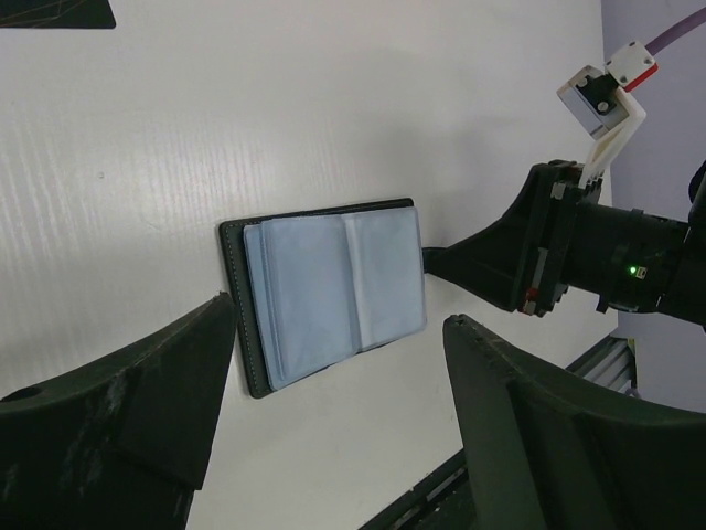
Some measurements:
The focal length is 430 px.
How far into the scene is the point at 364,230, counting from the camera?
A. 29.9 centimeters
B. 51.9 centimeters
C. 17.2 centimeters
A
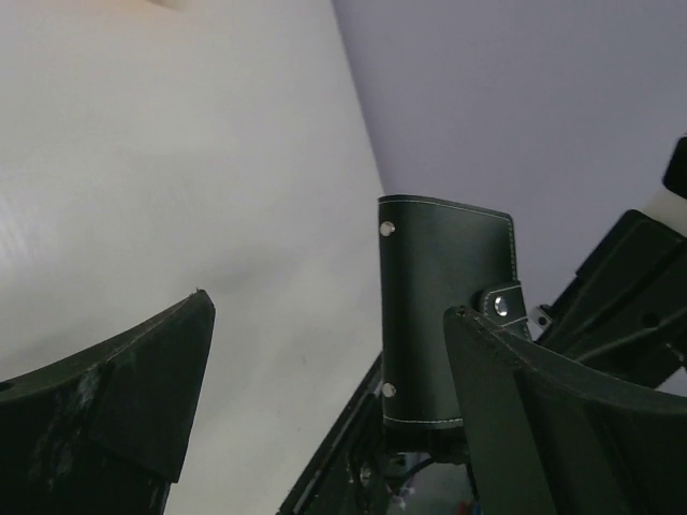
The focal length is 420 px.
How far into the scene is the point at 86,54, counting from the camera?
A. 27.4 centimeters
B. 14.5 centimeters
A
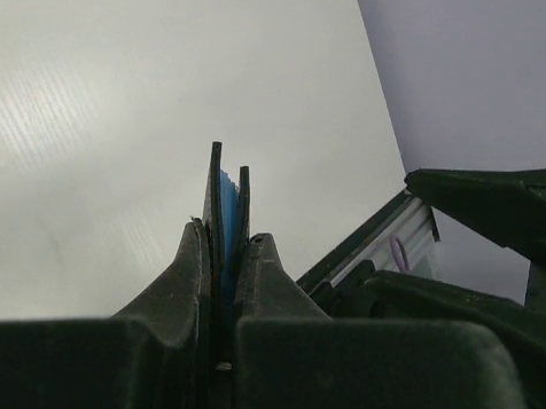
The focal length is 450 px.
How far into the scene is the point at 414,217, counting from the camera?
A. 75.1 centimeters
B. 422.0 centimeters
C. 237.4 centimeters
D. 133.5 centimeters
A
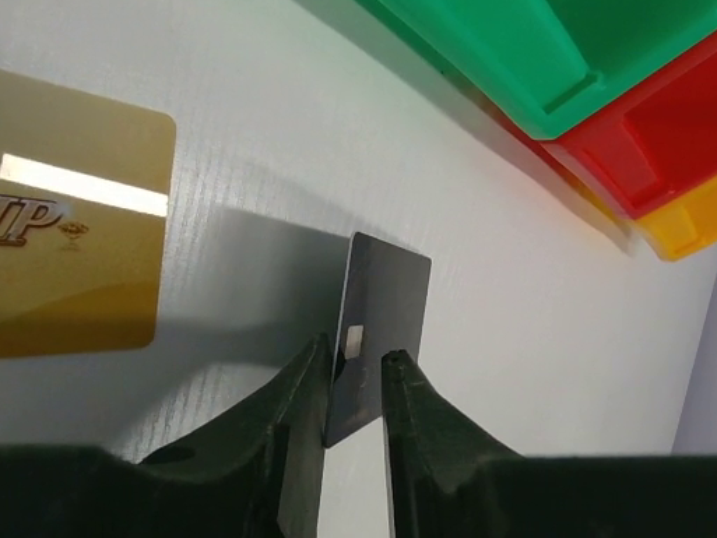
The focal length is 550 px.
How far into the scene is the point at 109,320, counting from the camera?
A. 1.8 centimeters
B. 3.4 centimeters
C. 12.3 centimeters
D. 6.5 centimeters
C
